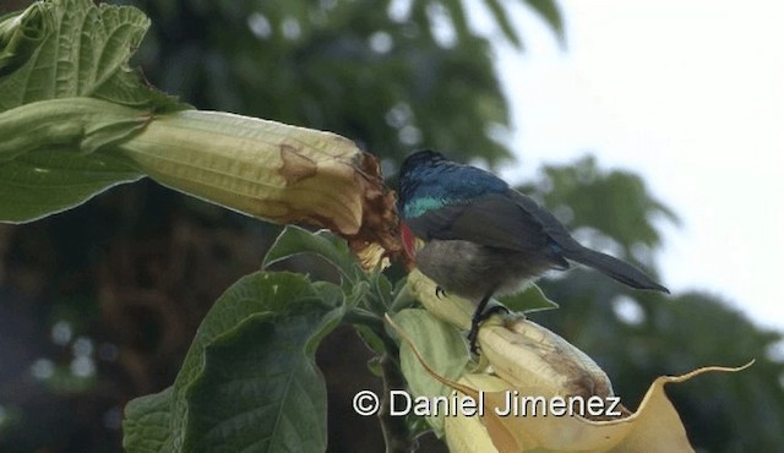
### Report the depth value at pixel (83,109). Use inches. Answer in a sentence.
Pixel (83,109) appears at a camera distance of 24.5in.

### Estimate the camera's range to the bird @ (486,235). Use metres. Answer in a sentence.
The bird @ (486,235) lies at roughly 0.753m from the camera.

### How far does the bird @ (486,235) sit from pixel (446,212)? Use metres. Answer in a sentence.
Going straight from pixel (446,212) to the bird @ (486,235) covers 0.027m.

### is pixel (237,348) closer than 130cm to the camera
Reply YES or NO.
YES

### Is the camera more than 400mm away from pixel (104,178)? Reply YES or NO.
YES

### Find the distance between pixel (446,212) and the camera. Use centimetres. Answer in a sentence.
Pixel (446,212) is at a depth of 77.6cm.

